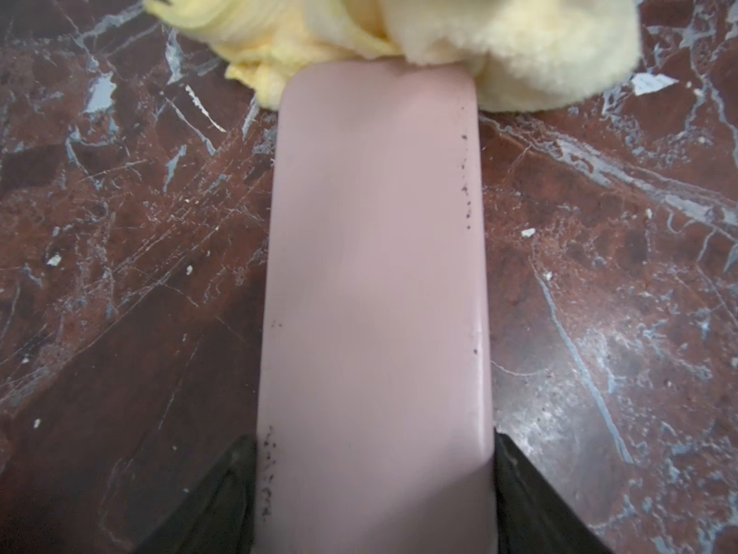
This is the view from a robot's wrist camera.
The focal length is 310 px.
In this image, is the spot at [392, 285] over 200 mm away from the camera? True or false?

false

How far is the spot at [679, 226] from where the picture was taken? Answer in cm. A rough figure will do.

12

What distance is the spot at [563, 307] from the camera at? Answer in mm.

115

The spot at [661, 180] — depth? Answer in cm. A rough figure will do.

12

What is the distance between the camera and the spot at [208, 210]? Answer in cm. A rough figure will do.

14

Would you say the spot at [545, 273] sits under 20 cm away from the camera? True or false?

true

